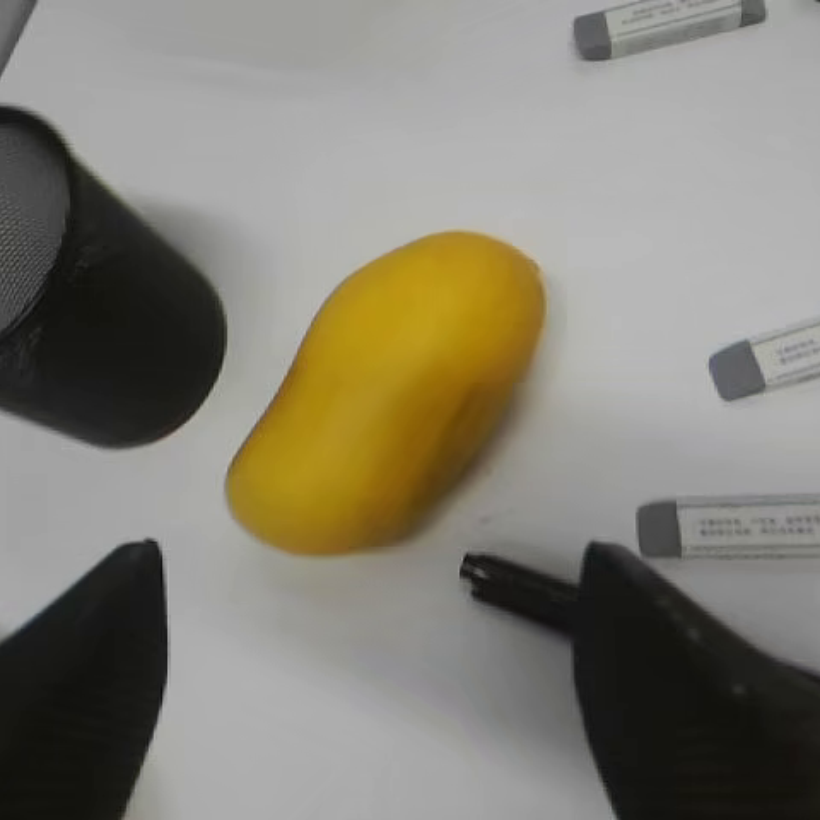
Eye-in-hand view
Exercise: find the lateral displacement from the fingertips to the grey eraser near <733, 368>. Measure in mm. Tell me briefly.
Answer: Close to 110 mm right.
Which way should I jog the tool to line it up with the smooth yellow-orange mango, left or right? Tell me briefly.
Answer: Easy: right.
How far must you still advance to be level with the grey eraser near <733, 368>? Measure in mm. Tell me briefly.
Answer: 136 mm along the approach axis.
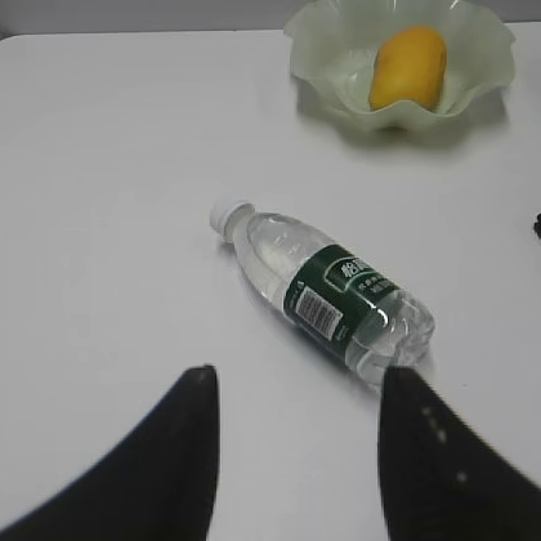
Exercise: find the lateral displacement from the fingertips to the bottle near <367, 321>. Measure in mm. Tell me briefly.
Answer: Close to 45 mm right.
How far must you still advance to be level with the bottle? Measure in mm. Tell me briefly.
Answer: 227 mm along the approach axis.
